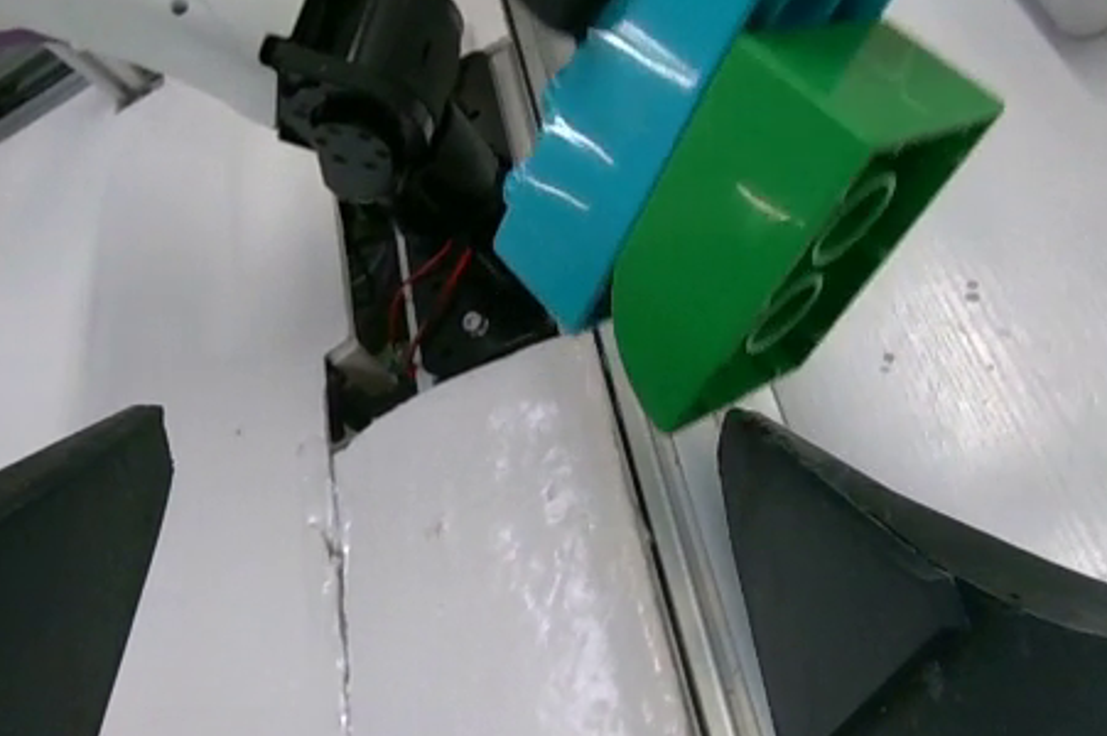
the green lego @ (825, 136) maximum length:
5.2 cm
